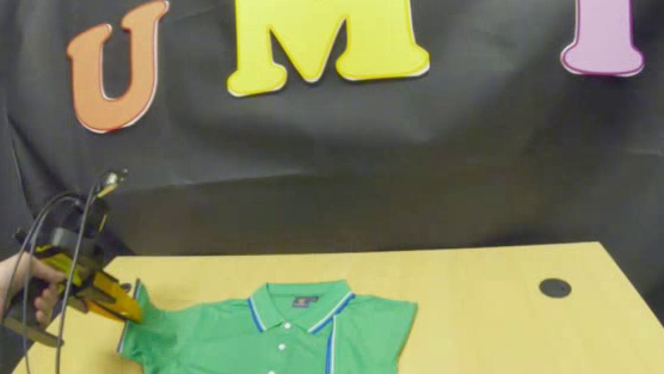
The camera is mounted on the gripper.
How far off is the point at column 195, row 234 from the point at column 381, row 276? Measure in millimetres. No need to be exact.

418 mm

Relative to the camera, is the point at column 521, row 365 farther off than the point at column 381, row 276? Reply YES or NO.

NO

Distance, the point at column 195, row 192 to the point at column 331, row 323? Measure in millimetres. No need to be exact.

405 mm

